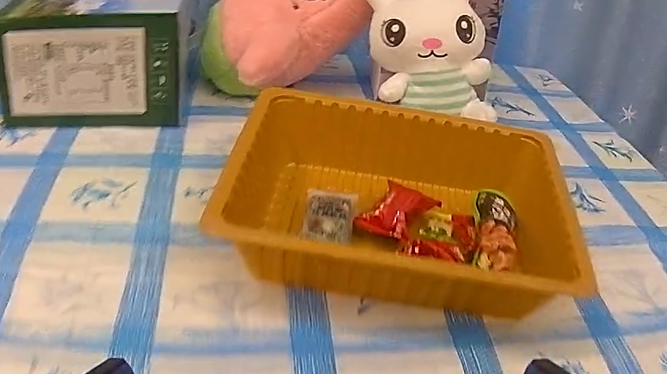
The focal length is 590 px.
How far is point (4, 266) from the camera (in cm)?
41.4
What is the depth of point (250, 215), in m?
0.457
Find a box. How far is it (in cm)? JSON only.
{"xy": [92, 43], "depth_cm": 54.0}
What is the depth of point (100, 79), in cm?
56.3
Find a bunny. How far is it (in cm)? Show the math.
Position in the image: (426, 36)
Edges: (372, 55), (484, 41)
Span in the image = √((484 - 372)² + (55 - 41)²) = 113 px
Real span ≈ 12.0 cm
Depth = focal length × real span / span in the image = 590 × 12.0 / 113 = 62.7 cm
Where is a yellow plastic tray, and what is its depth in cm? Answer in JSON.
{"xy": [299, 143], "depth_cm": 55.0}
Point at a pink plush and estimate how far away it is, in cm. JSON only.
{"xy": [276, 29], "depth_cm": 62.0}
